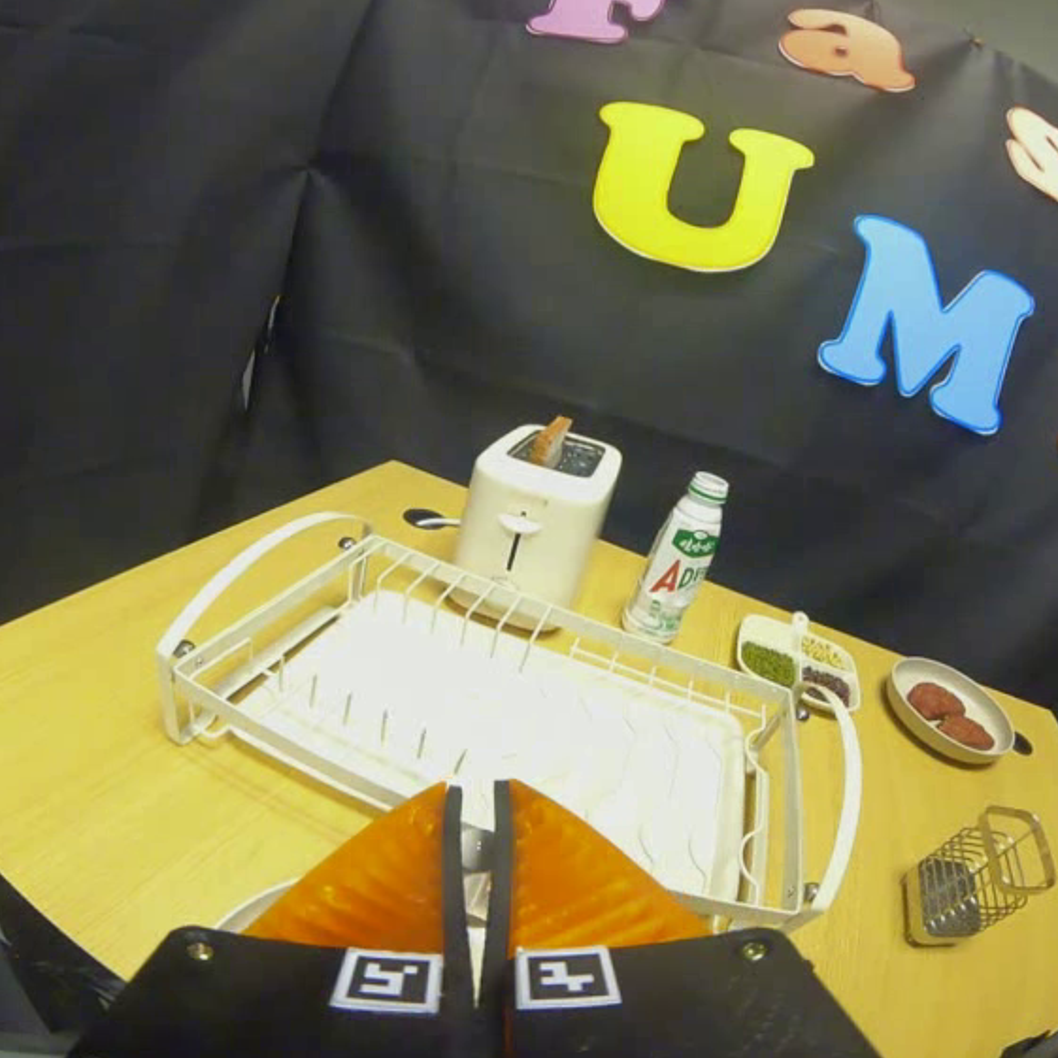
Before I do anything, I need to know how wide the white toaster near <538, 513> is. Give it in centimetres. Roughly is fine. 12 centimetres
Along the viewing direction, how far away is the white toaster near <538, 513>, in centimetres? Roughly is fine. 51 centimetres
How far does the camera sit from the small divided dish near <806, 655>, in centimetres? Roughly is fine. 63 centimetres
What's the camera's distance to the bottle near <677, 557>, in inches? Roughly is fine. 22 inches
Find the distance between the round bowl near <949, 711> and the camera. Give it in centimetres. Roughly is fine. 56 centimetres
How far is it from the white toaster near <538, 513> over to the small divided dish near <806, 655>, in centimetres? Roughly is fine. 38 centimetres
